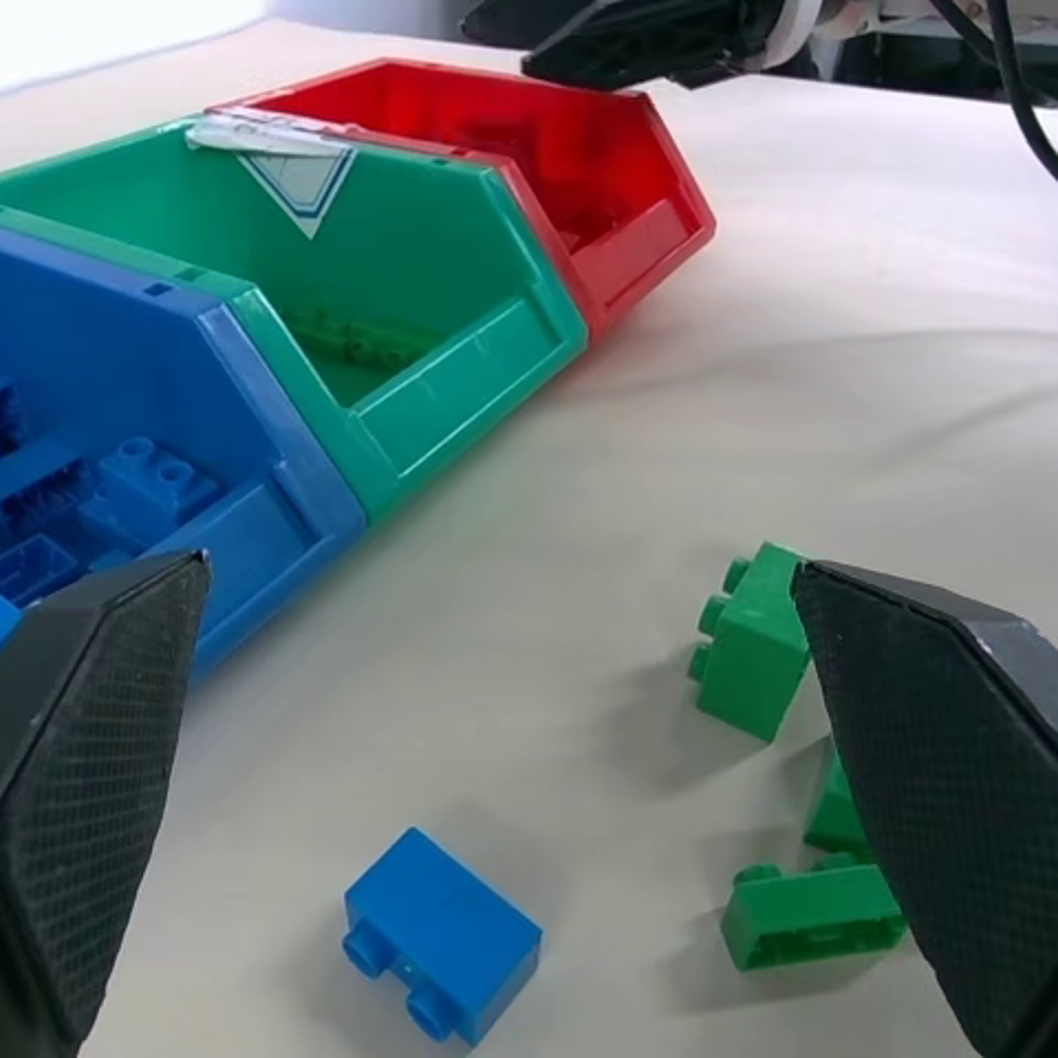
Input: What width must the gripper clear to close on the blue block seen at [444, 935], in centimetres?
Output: I'd say 2.1 centimetres.
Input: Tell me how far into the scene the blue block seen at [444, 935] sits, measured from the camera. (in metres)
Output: Approximately 0.151 metres.
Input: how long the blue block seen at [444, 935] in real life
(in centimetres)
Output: around 3.3 centimetres
